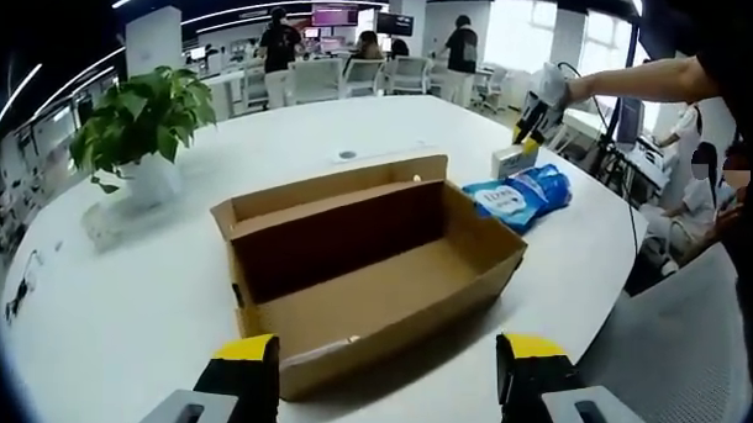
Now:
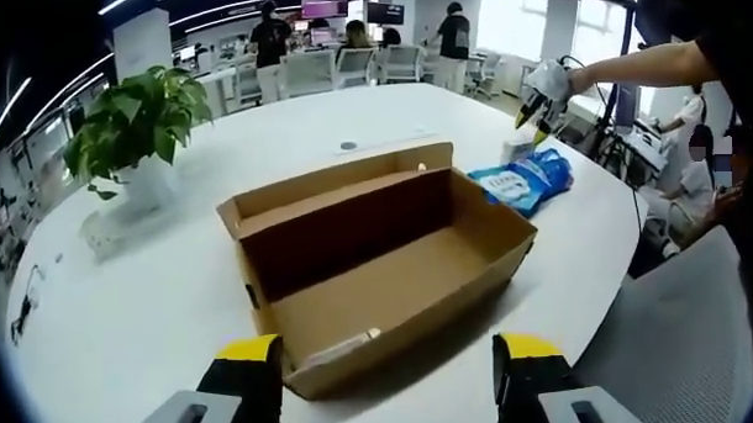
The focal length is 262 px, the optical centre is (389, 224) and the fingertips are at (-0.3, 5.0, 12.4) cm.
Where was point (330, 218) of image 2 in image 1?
[322, 224]
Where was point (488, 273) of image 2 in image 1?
[475, 285]
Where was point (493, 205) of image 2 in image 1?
[483, 218]
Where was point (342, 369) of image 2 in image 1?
[319, 372]
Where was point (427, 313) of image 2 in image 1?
[408, 322]
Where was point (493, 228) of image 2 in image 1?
[482, 241]
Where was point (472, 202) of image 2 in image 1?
[463, 215]
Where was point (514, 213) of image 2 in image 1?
[503, 228]
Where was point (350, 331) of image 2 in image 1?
[334, 336]
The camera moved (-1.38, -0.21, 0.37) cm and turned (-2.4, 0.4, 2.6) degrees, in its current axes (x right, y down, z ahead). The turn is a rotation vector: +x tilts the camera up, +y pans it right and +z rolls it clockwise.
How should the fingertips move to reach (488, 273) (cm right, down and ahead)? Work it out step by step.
Match in image 1: (475, 285)
Lens distortion: too large to triangulate
Estimated depth ≈ 22.7 cm
Right of the camera ≈ 9.1 cm
Down from the camera ≈ 4.5 cm
From the fingertips = (right, down, depth) − fingertips = (9.1, 4.5, 22.7) − (-0.3, 5.0, 12.4) = (9.4, -0.5, 10.3) cm
Between the fingers? no
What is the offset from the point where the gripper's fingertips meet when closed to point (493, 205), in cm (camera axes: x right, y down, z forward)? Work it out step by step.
Match in image 1: (483, 218)
Lens distortion: too large to triangulate
Estimated depth ≈ 30.5 cm
Right of the camera ≈ 12.7 cm
Down from the camera ≈ -2.3 cm
From the fingertips = (right, down, depth) − fingertips = (12.7, -2.3, 30.5) − (-0.3, 5.0, 12.4) = (13.0, -7.3, 18.1) cm
Between the fingers? no
